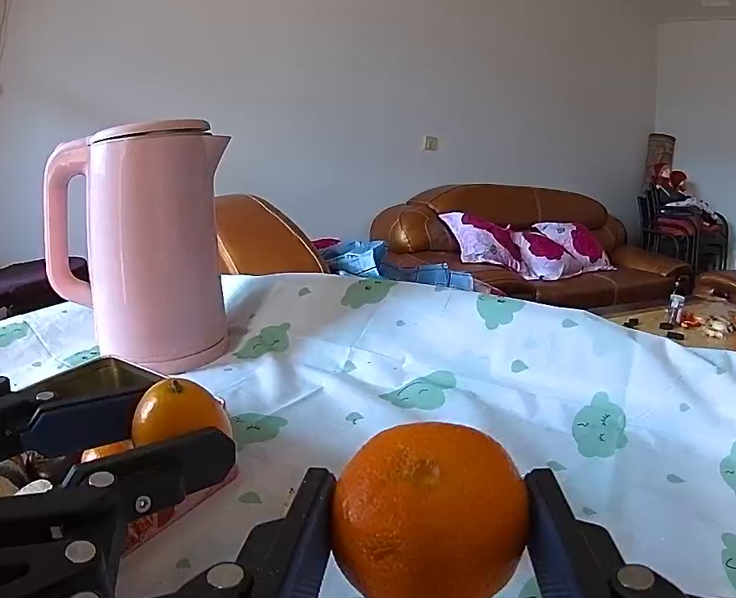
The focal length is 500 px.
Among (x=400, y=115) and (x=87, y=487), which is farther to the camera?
(x=400, y=115)

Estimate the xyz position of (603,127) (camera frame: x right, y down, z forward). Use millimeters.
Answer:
(1900, -1483, 3618)

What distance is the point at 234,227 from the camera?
4.798 ft

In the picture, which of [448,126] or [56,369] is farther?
[448,126]

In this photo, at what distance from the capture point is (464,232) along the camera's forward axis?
2.563 metres

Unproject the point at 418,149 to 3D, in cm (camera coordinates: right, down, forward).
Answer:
(28.8, -91.6, 293.0)

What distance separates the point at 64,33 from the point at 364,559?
8.950ft

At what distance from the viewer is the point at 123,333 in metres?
0.424

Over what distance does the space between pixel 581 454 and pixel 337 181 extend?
258.6 centimetres

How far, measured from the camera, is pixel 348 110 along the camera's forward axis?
2.682m

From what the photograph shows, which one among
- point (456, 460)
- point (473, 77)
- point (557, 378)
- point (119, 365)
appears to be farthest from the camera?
point (473, 77)

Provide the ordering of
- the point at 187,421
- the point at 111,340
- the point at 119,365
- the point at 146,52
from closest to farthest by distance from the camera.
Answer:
the point at 187,421
the point at 119,365
the point at 111,340
the point at 146,52

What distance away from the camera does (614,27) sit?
344.9cm

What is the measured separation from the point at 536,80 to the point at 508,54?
31.2 centimetres

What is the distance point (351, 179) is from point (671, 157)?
10.116 feet

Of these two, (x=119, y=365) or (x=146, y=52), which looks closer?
(x=119, y=365)

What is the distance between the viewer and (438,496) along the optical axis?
0.093 meters

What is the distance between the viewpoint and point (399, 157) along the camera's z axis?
2.891 m

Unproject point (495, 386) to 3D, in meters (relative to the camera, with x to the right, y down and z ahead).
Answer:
(0.104, 0.071, 0.391)

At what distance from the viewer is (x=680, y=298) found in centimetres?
166.8

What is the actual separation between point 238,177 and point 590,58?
2.914 m

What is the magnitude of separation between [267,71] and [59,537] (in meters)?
2.702

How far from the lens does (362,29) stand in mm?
2590
